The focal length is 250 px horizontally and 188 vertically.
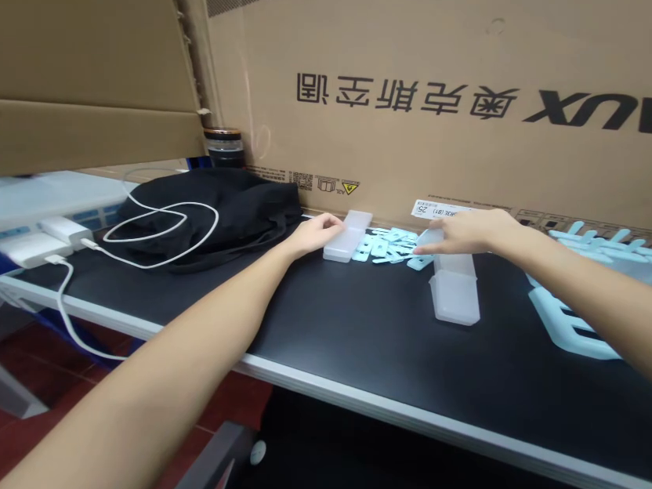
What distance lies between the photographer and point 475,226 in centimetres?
29.5

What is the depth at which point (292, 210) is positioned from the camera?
0.517m

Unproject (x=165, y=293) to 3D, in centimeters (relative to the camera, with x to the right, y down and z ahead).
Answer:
(-25.3, 10.2, 42.5)

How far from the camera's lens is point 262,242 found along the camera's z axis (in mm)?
459

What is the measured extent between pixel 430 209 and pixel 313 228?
0.243 meters

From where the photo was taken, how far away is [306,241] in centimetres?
38.6

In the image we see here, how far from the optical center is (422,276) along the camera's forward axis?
41.5cm

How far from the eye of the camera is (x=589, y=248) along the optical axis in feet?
1.147

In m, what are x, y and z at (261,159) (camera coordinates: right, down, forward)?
(-0.138, -0.243, 0.537)

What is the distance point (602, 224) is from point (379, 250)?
0.391m

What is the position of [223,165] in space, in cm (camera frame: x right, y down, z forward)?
(-20.9, -21.6, 51.9)

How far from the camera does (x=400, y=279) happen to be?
1.338ft

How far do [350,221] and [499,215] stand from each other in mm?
263

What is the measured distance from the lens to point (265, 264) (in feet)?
1.082

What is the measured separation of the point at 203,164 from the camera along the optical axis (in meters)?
0.575

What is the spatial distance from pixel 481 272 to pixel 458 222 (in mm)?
124
